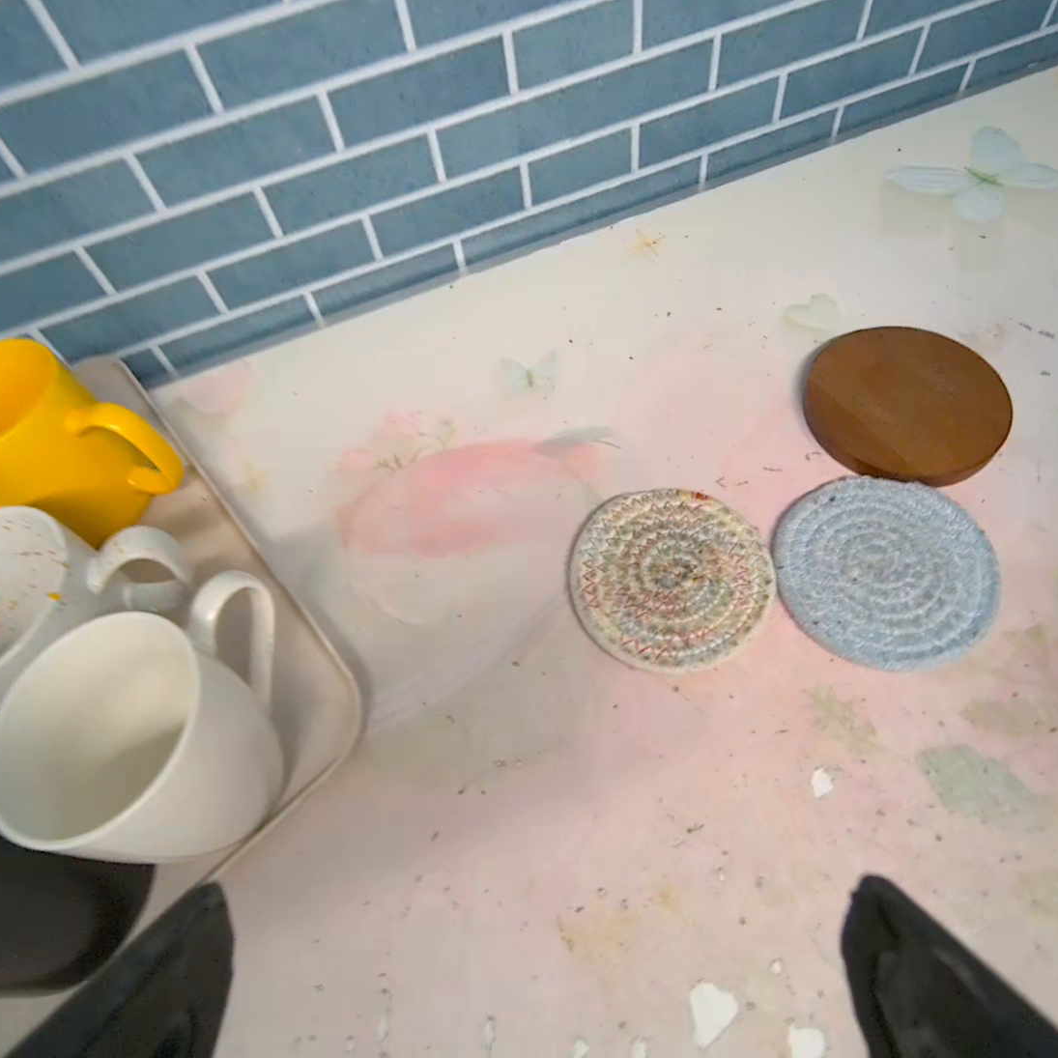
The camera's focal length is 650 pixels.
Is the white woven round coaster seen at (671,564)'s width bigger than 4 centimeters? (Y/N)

Y

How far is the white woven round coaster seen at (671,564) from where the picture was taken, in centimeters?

34.9 centimeters

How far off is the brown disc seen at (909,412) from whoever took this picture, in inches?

14.7 inches

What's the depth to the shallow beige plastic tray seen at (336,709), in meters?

0.331 meters

